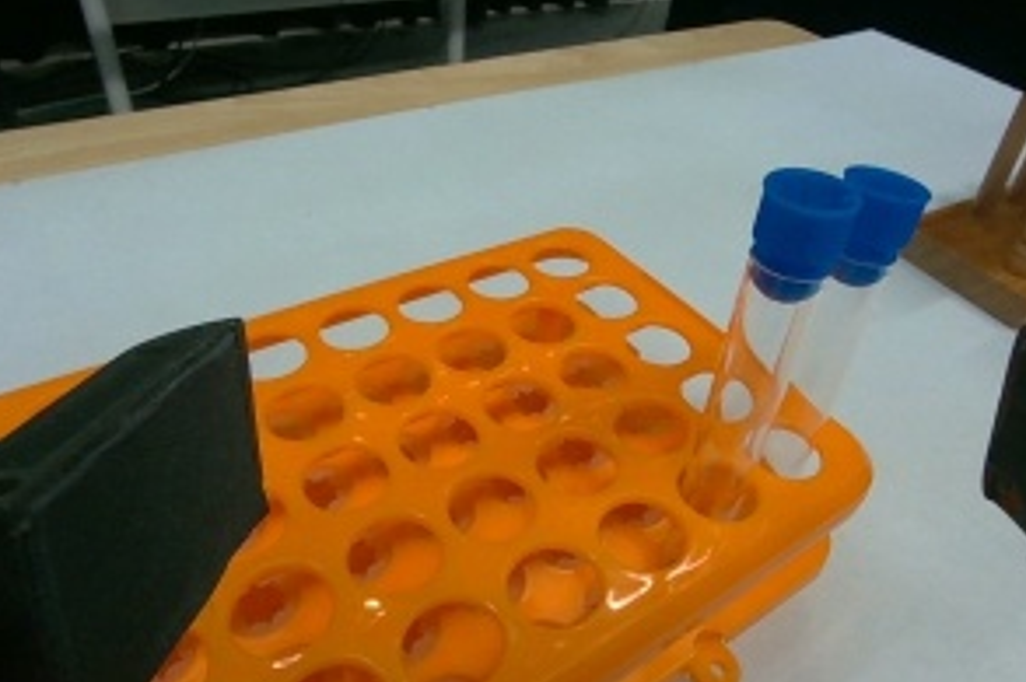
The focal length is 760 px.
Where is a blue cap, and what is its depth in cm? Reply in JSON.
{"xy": [810, 204], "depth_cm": 12.7}
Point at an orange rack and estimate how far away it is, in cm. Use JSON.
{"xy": [481, 582], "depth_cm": 14.6}
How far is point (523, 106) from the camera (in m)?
0.434
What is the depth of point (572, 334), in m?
0.210
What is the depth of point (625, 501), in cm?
16.5
